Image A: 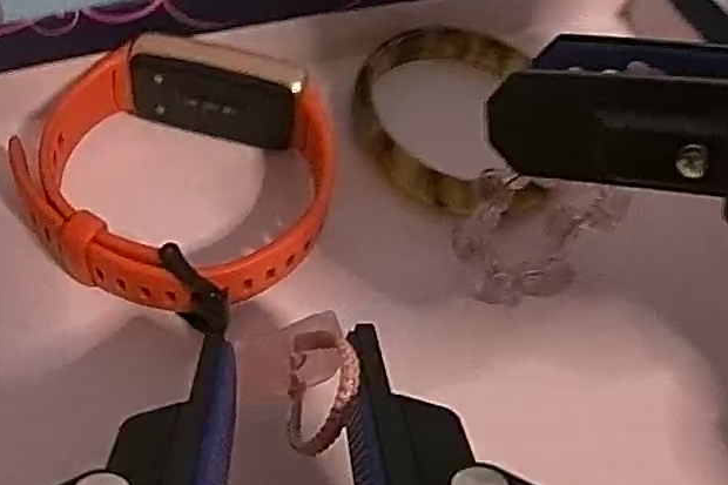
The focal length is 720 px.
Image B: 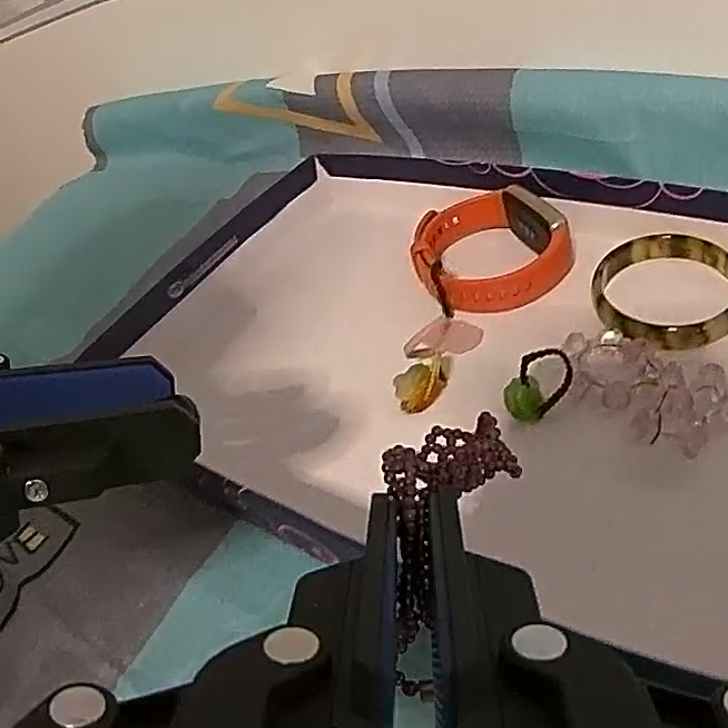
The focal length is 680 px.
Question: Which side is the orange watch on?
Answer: Right.

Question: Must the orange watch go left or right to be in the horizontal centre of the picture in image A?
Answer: Right.

